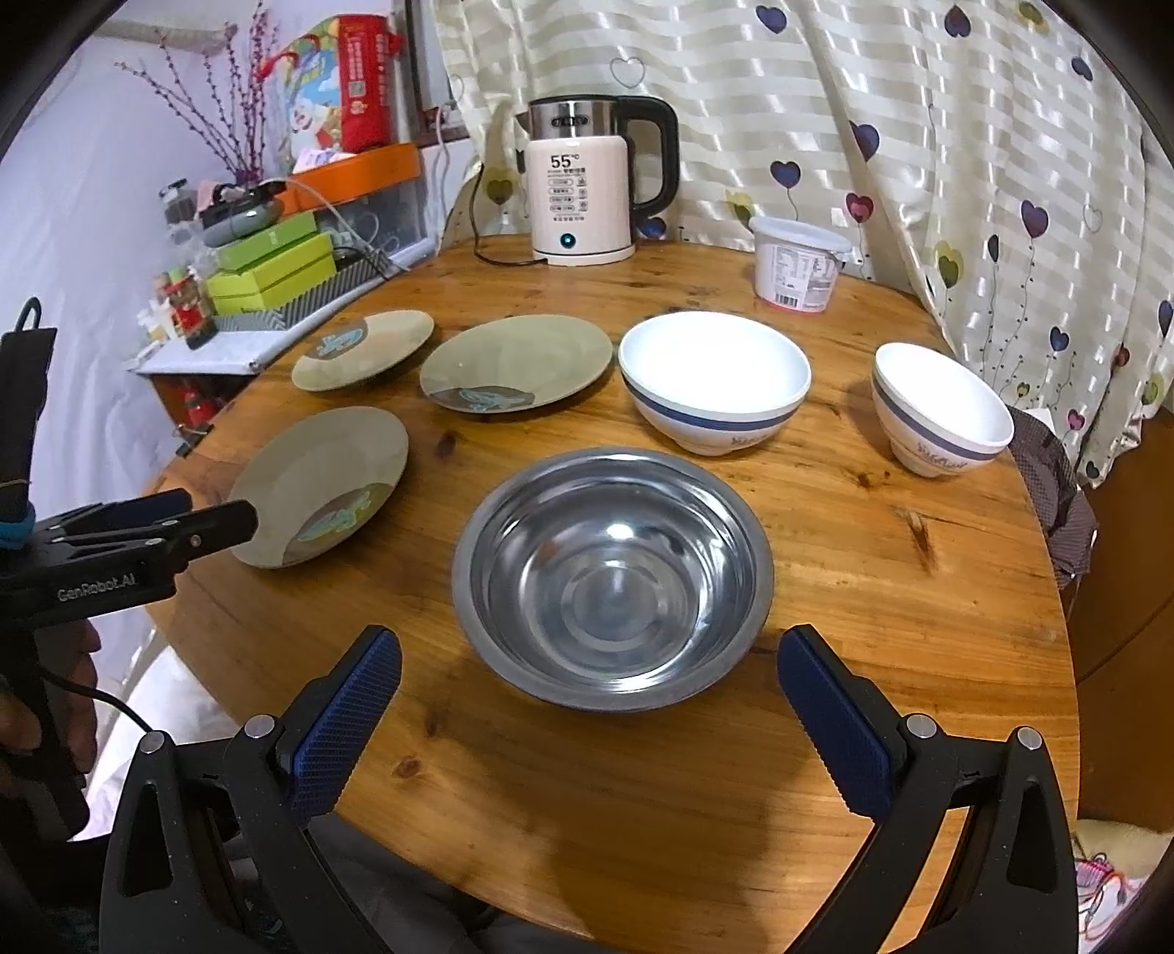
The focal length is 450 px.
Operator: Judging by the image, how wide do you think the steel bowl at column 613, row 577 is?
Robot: The steel bowl at column 613, row 577: about 13.0 cm.
